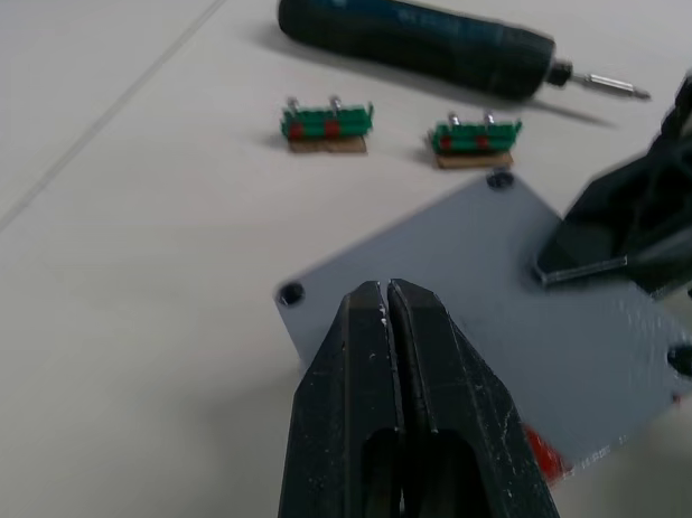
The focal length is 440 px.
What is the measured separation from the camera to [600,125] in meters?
0.27

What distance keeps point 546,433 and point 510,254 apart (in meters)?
0.04

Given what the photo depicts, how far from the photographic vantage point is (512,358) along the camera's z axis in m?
0.10

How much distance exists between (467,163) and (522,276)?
133 millimetres

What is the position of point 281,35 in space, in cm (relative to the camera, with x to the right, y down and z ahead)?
(-4.4, -15.3, 30.0)

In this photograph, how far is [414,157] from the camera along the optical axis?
9.37 inches

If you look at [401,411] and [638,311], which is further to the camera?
[638,311]

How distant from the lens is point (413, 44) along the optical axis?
25.6cm

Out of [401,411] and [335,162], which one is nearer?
[401,411]

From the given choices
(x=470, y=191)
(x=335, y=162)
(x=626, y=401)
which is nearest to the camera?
(x=626, y=401)

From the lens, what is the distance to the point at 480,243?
118 millimetres

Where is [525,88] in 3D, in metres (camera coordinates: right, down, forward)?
(0.105, -0.100, 0.258)

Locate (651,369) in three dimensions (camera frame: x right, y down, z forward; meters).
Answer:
(0.073, 0.026, 0.105)

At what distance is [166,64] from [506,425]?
28.6 cm

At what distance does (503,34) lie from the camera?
0.806 feet

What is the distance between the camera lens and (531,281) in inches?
4.44

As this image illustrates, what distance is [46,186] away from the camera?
203 millimetres

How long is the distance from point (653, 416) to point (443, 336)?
0.07m

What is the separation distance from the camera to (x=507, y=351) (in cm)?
10.3

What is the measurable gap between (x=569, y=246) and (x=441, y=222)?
0.117 ft

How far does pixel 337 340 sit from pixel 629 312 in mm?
84

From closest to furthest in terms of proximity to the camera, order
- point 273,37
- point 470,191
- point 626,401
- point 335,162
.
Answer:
point 626,401, point 470,191, point 335,162, point 273,37
